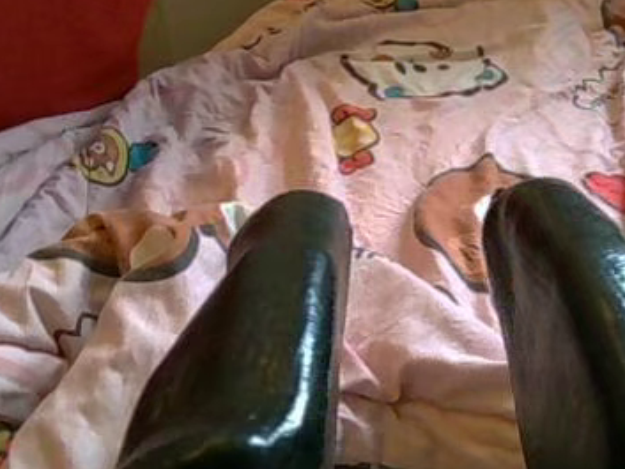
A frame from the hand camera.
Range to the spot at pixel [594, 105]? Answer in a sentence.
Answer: The distance from the camera to the spot at pixel [594, 105] is 825 mm.
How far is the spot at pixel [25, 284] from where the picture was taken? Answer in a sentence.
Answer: The spot at pixel [25, 284] has a depth from the camera of 494 mm.
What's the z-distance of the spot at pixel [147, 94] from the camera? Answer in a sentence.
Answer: The distance between the camera and the spot at pixel [147, 94] comes out to 805 mm.
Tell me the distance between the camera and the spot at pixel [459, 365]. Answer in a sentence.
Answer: By my estimate, the spot at pixel [459, 365] is 433 mm from the camera.
